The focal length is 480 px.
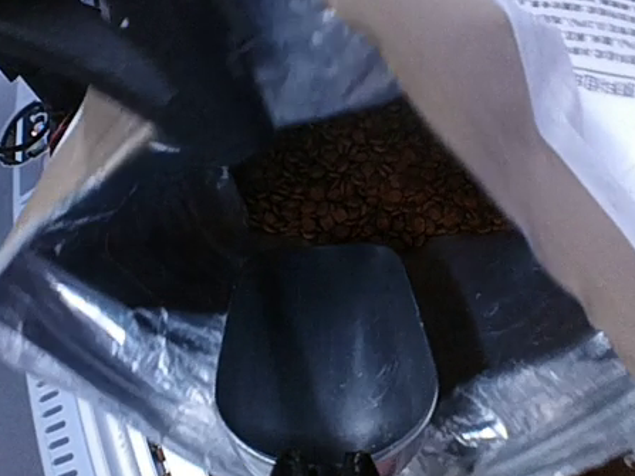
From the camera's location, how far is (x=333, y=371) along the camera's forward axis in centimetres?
11.2

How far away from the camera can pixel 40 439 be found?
0.256 meters

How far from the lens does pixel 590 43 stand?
117 millimetres

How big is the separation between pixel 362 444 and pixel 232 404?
32 millimetres

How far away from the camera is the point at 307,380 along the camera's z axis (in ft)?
0.364

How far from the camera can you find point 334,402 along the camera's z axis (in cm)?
10.6

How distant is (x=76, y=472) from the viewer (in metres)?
0.243

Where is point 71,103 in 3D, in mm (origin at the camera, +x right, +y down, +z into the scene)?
(-216, -116, 374)

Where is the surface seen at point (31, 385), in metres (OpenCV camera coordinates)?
(-0.191, 0.102, 0.276)

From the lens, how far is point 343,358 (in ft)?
0.376

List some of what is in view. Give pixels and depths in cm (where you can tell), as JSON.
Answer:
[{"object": "scoop", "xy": [326, 351], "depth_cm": 11.7}, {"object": "pet food", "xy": [354, 179]}, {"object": "paper bag", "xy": [524, 61]}]

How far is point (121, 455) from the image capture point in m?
0.244
